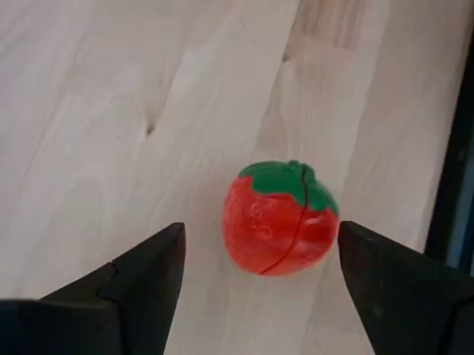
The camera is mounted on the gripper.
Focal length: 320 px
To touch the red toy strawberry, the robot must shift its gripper 1 centimeter right, 1 centimeter up and 1 centimeter forward.
